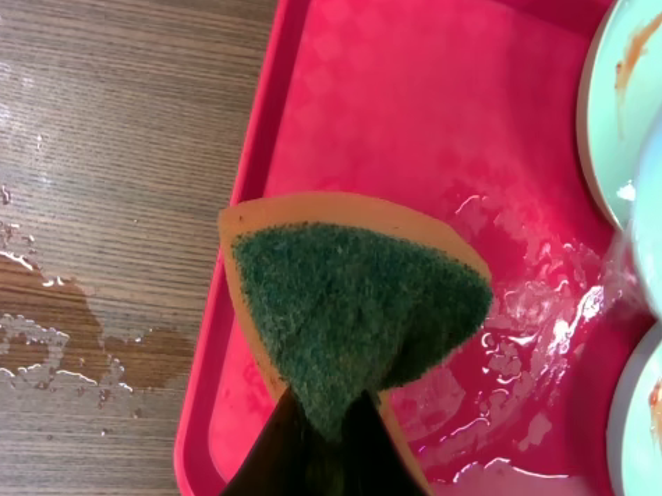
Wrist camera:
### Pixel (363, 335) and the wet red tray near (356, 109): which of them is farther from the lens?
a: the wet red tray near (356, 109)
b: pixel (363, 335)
a

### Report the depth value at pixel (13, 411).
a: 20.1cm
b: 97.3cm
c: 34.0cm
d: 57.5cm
a

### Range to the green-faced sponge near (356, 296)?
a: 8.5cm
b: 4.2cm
a

